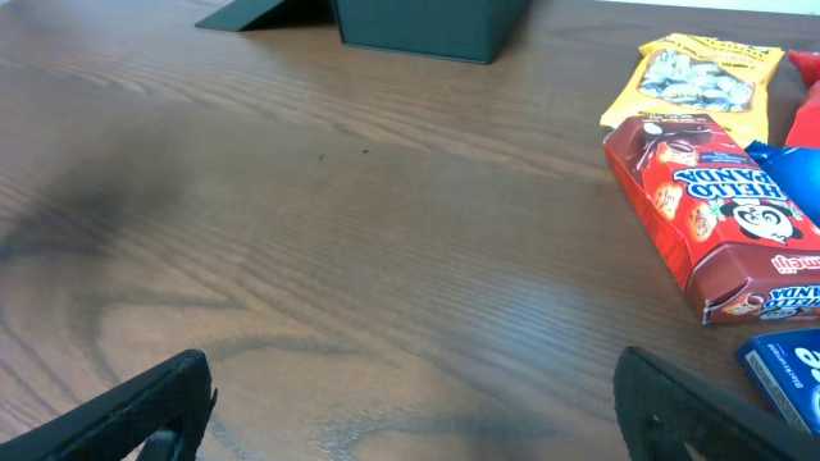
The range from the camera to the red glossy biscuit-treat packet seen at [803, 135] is 289 mm.
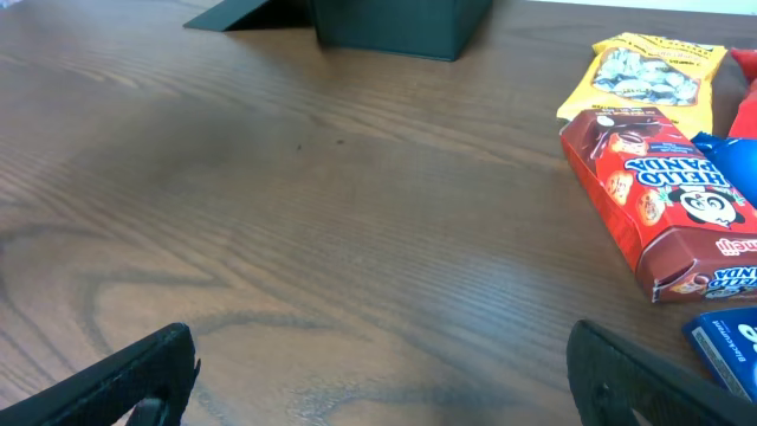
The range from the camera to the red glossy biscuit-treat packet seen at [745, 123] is 290 mm.
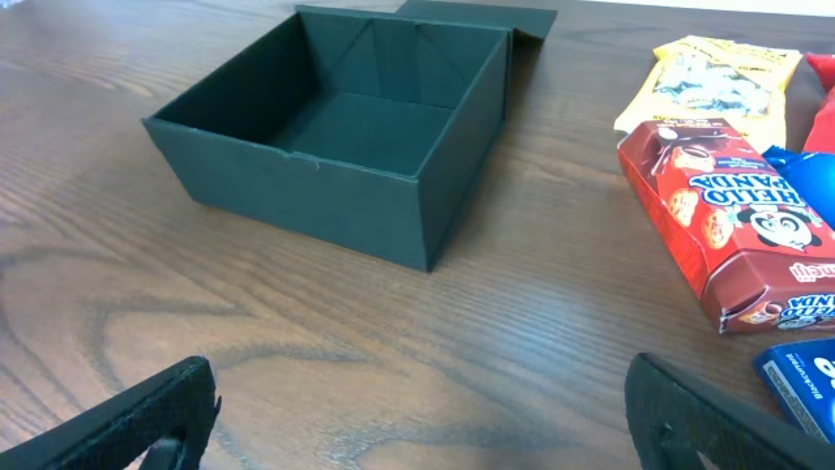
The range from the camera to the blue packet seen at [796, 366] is 189 mm.
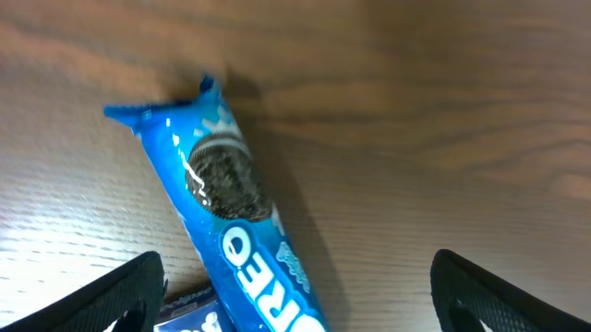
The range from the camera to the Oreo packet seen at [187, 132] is 127 mm.
